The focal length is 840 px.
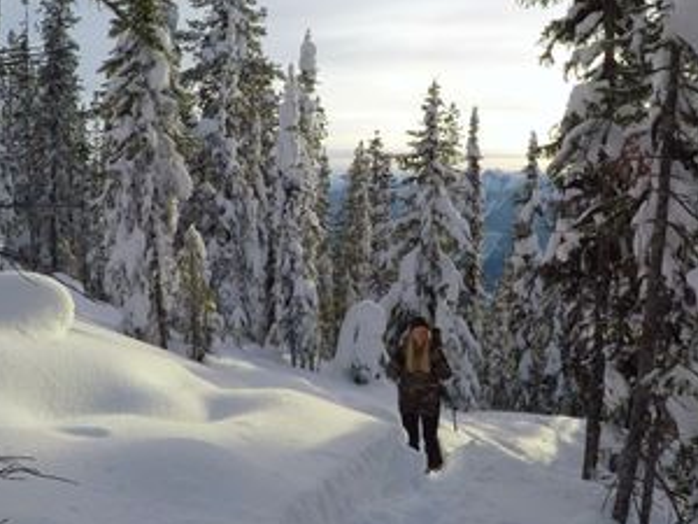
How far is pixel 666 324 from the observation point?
9.71m

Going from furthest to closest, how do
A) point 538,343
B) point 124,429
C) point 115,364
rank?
point 538,343
point 115,364
point 124,429

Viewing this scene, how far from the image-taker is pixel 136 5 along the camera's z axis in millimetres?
4680

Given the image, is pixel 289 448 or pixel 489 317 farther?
pixel 489 317

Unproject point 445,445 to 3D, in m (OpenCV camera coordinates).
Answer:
(2.35, 4.46, 20.02)

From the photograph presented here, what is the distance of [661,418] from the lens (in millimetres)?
9043

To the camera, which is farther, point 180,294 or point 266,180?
point 266,180

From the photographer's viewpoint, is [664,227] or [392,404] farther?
[392,404]

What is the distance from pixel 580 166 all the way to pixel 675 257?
262 inches

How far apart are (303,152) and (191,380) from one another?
27.1 metres

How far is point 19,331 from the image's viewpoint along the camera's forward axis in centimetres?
1518

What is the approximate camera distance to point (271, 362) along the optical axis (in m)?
39.4

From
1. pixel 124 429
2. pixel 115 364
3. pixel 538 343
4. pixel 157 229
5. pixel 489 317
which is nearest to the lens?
pixel 124 429

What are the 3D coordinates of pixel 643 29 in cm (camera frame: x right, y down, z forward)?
(397, -314, 1111)

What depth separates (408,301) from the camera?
29.3 metres

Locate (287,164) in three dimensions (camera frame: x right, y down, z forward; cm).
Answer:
(-290, -467, 4090)

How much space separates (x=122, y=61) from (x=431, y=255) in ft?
39.4

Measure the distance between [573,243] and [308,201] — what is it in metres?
29.5

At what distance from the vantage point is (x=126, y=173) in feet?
96.1

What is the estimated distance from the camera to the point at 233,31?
112ft

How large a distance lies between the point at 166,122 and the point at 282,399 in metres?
15.5

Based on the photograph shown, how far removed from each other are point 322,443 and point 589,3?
32.8 ft

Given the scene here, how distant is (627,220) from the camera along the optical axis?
1015 cm
